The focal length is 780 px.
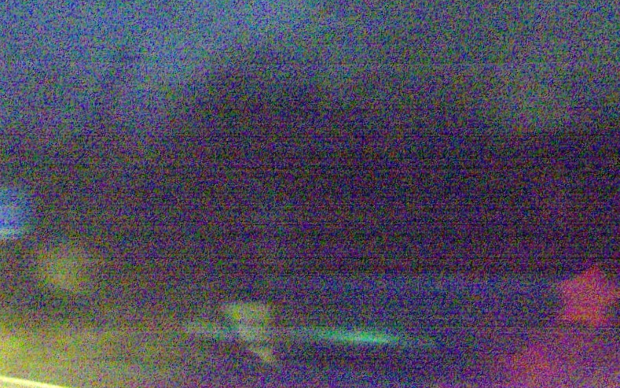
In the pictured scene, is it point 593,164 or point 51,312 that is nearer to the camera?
point 593,164

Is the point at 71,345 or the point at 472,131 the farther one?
the point at 71,345

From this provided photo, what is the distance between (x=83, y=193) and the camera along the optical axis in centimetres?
2354

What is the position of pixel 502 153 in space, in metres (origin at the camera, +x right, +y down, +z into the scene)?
(3.28, -0.66, 13.34)

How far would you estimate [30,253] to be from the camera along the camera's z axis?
69.4ft

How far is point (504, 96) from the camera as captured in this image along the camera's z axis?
13189 mm

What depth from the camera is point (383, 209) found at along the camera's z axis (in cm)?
1353

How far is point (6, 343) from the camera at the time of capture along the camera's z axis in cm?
1571

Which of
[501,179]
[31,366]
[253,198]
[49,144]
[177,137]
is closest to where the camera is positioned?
[31,366]

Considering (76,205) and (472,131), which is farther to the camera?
(76,205)

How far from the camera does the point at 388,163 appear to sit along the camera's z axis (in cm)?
1497

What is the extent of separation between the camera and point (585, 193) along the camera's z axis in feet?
37.6

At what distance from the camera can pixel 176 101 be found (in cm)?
2056

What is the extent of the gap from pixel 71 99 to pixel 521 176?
841 inches

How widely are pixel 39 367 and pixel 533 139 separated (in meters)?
8.58

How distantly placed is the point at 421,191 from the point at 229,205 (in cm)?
624

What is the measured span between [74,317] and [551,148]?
10627 mm

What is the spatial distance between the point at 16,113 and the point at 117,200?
30.2 feet

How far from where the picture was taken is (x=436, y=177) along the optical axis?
46.0ft

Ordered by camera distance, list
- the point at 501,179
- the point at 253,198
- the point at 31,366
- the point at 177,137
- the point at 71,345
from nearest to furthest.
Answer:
the point at 31,366, the point at 501,179, the point at 71,345, the point at 253,198, the point at 177,137

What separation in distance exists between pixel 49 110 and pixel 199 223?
522 inches

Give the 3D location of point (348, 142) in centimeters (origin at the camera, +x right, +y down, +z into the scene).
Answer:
(84, -104, 1693)

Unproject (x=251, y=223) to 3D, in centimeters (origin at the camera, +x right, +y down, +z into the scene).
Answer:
(-111, 57, 1520)
